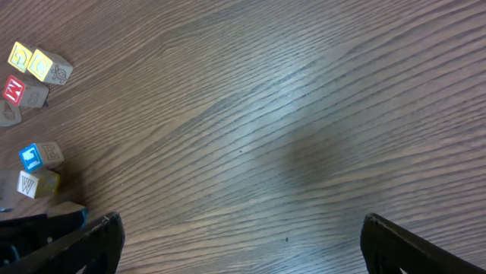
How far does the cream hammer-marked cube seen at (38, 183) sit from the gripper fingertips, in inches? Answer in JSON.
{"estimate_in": 13.2}
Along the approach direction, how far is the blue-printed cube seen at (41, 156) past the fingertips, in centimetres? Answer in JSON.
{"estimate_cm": 19.4}
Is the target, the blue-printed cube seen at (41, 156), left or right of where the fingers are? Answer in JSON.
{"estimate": "left"}
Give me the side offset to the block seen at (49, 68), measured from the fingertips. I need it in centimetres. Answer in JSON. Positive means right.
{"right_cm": -23.3}
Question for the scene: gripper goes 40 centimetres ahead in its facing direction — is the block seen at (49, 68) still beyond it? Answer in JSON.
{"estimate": false}
